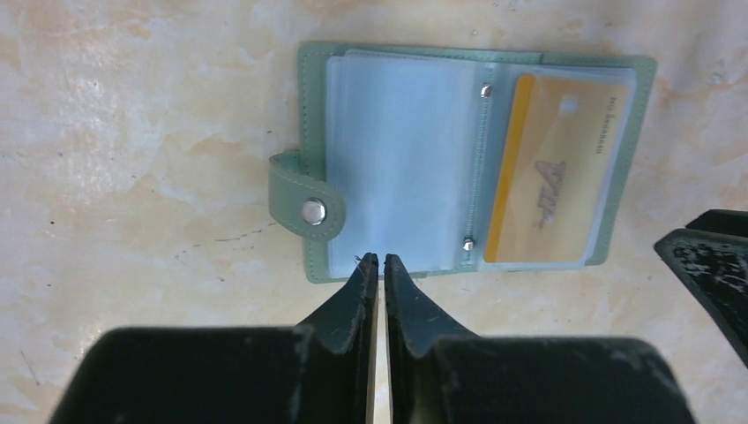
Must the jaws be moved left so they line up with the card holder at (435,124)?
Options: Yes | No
No
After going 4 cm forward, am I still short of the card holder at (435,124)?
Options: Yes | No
Yes
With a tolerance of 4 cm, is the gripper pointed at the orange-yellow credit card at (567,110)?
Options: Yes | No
No
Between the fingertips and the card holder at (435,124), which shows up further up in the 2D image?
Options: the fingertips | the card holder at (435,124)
the card holder at (435,124)
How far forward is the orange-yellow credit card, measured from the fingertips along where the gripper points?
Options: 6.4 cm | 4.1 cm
6.4 cm
